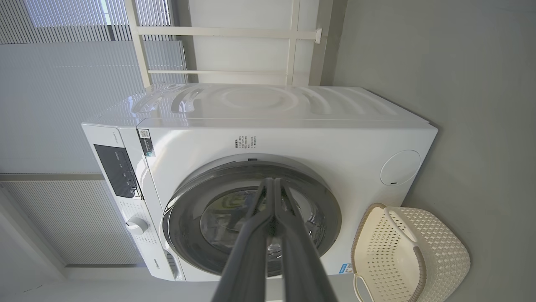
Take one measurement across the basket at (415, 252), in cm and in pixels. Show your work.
Real span ≈ 30.3 cm
Endpoints: (351, 252), (467, 252)
Apparent span = 467 − 351 = 116 px
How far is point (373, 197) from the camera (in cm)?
55.1
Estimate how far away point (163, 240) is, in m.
0.589
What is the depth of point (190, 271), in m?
0.669
